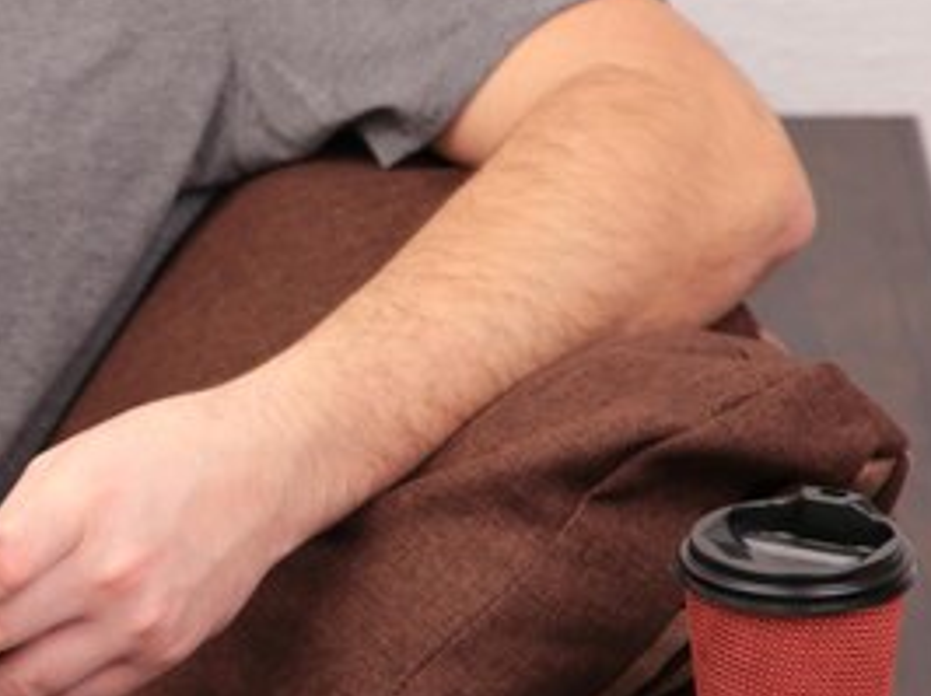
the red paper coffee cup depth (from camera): 5.0 ft
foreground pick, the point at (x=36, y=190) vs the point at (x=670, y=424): The point at (x=670, y=424)
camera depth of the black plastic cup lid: 5.1 ft
